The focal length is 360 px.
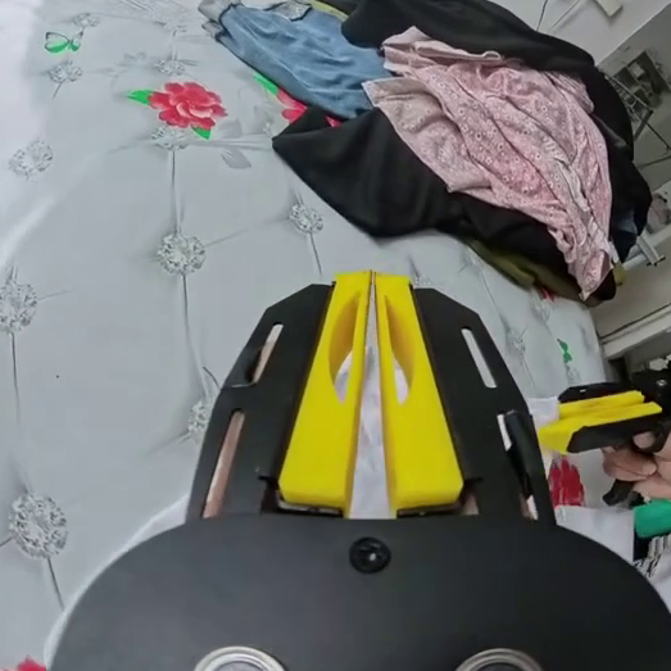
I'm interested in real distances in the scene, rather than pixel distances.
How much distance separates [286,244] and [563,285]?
19.88 inches

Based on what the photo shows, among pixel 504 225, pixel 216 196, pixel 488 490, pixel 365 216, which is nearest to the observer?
pixel 488 490

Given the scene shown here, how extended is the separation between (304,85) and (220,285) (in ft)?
1.128

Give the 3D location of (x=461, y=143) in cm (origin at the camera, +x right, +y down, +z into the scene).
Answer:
(19.3, -29.7, 48.5)

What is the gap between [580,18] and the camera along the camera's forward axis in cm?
94.1

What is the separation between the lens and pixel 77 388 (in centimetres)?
19.5

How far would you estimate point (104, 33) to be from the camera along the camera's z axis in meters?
0.289

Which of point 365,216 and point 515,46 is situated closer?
point 365,216

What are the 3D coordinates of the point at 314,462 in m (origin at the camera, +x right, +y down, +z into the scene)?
(-0.004, 0.025, 0.071)

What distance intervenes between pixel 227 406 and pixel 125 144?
30.7 cm

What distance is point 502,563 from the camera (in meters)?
0.048

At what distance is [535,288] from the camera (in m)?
0.528

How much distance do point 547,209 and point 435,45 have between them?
1.126ft

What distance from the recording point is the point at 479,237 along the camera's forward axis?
45.7 centimetres

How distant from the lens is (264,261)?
0.980ft

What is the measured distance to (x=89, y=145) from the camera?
24.7cm

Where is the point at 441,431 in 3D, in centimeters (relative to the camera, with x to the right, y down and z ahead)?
(2.2, 2.1, 7.4)

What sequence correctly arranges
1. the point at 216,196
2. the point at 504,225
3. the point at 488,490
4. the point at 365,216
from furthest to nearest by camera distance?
the point at 504,225, the point at 365,216, the point at 216,196, the point at 488,490

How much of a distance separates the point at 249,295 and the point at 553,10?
1.837 m

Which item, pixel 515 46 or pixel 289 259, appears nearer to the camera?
pixel 289 259

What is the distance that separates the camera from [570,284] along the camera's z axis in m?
0.563

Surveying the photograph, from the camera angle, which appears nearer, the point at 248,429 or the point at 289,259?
the point at 248,429

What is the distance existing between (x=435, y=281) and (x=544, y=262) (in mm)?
240
